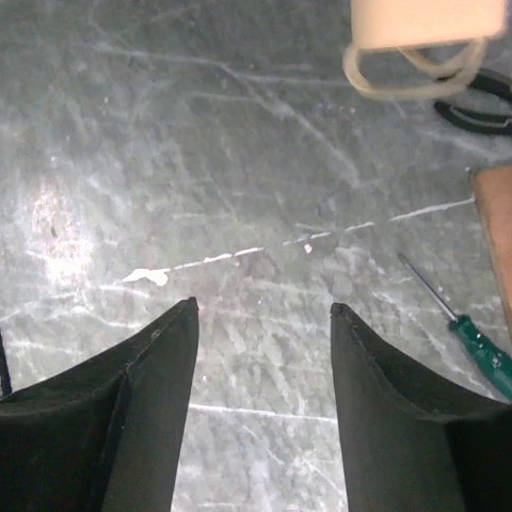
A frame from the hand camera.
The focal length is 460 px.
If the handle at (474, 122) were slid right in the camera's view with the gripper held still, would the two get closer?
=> no
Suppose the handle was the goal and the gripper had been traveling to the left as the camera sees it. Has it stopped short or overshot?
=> overshot
